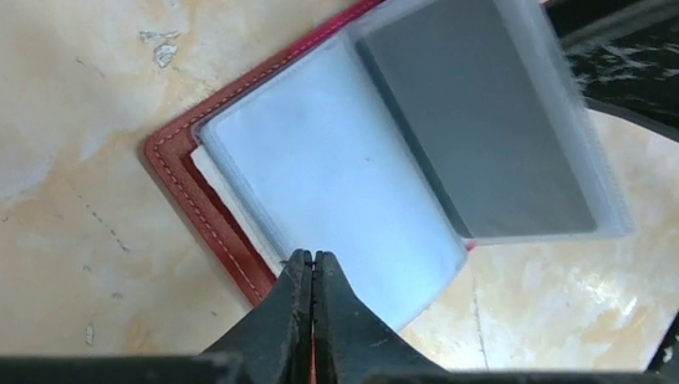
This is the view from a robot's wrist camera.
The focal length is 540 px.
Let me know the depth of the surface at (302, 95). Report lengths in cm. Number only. 17.4
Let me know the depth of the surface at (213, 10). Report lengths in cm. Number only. 16.8
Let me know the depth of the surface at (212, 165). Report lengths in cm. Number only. 16.3
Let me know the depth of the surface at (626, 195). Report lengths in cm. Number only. 26.9
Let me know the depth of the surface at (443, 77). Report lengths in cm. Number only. 16.6
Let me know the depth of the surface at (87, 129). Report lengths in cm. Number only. 15.0
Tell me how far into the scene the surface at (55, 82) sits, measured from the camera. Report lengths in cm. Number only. 14.6
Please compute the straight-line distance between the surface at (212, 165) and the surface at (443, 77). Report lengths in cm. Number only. 7.6
